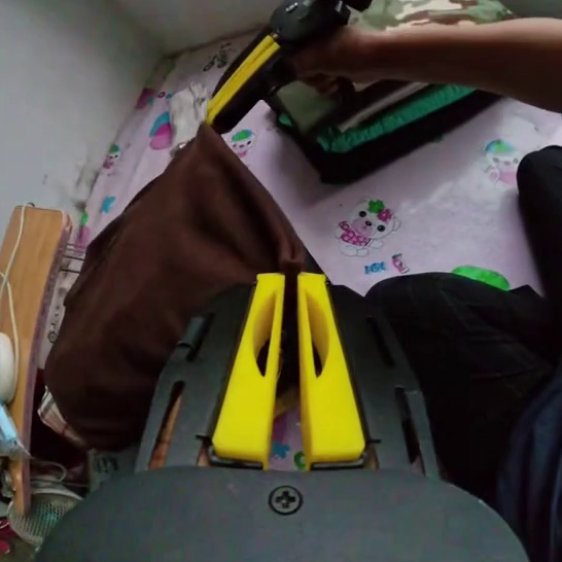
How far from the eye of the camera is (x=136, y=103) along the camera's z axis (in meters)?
1.444

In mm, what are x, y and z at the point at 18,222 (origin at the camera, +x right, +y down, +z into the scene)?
(-844, -188, 687)

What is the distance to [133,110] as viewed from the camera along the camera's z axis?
4.724 feet

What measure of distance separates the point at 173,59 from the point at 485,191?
1.867 m

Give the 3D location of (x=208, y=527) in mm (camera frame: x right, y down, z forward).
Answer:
(-13, 46, 42)

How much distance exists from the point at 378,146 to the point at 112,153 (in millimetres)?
1445

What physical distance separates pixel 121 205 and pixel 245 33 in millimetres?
1142

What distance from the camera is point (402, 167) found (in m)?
0.755

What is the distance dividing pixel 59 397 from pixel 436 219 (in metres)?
0.868

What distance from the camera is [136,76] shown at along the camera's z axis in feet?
4.481

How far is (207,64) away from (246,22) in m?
0.314

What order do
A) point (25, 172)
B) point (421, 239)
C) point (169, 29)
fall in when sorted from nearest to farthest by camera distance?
point (421, 239) → point (25, 172) → point (169, 29)

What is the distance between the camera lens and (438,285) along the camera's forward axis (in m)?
0.494

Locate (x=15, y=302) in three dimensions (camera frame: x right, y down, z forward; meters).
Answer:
(-0.694, 0.055, 0.565)

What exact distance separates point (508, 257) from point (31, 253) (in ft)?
3.986

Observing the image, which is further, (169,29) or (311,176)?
(169,29)

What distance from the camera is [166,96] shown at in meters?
1.337

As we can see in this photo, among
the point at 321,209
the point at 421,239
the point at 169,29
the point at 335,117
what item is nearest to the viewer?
the point at 335,117

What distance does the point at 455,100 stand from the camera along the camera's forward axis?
0.647 m

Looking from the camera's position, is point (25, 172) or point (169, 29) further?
point (169, 29)

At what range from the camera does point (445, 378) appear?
0.446 meters

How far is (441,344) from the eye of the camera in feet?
1.492

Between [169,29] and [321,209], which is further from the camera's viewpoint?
[169,29]
